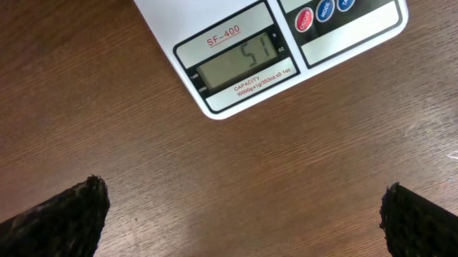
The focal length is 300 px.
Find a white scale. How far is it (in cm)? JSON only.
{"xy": [262, 11], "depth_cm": 18.5}
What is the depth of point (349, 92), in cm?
22.0
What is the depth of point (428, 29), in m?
0.206
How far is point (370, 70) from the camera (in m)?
0.215
